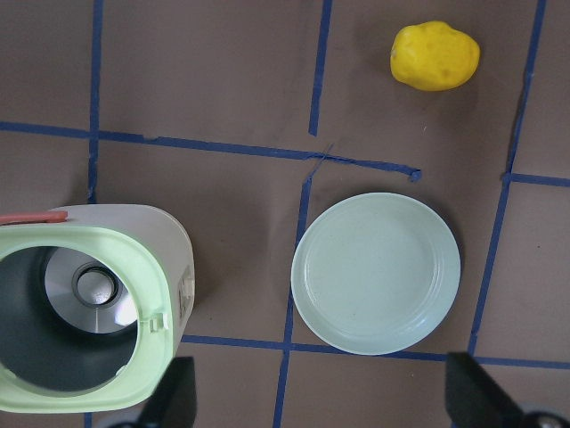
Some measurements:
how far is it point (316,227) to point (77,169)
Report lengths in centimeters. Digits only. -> 28.1
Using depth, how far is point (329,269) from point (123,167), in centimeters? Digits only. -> 26.7
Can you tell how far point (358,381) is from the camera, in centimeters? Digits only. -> 53.3
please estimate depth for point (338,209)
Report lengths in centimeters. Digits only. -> 47.1
